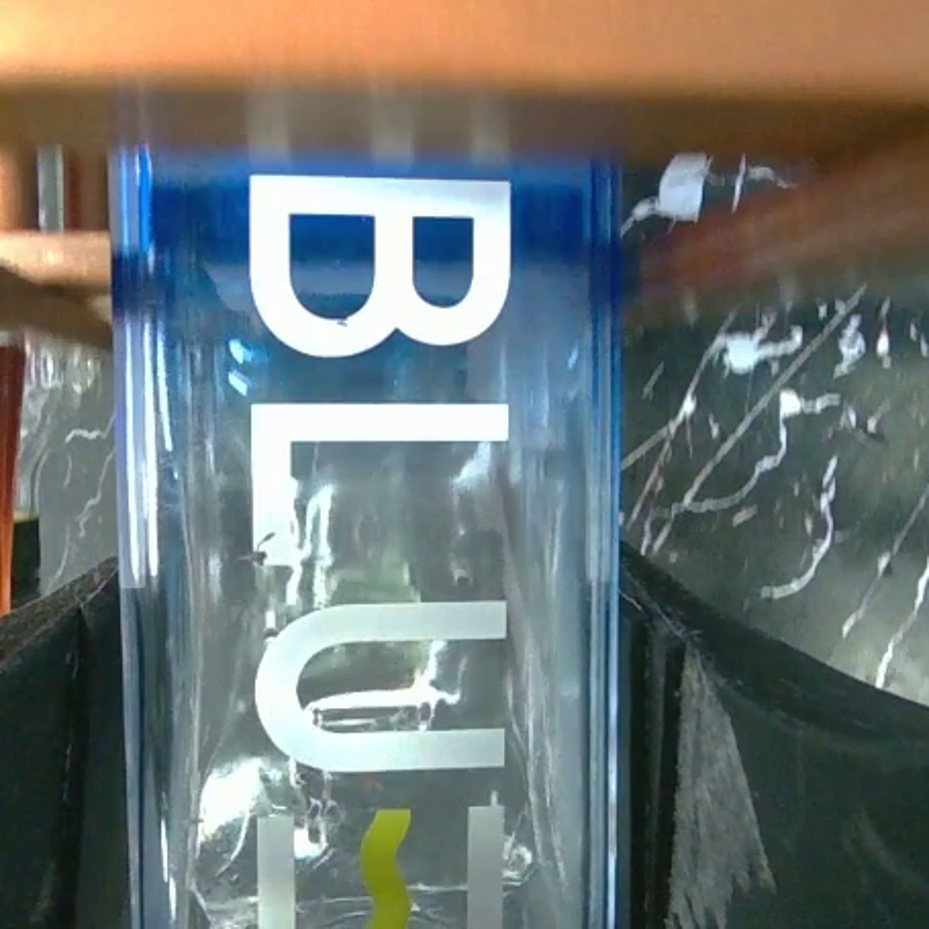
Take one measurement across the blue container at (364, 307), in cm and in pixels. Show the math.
Real size: about 5.9 cm
Edges: (123, 540), (617, 540)
Size in pixels = 617 - 123 = 494 px
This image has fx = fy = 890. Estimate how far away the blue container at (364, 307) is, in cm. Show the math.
Depth = focal length * real size / size in pixels = 890 * 5.9 / 494 = 10.6 cm
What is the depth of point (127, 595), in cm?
10.4
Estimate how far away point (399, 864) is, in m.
0.101
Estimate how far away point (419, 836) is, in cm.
10.1
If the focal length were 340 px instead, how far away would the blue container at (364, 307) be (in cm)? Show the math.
Depth = focal length * real size / size in pixels = 340 * 5.9 / 494 = 4.1 cm
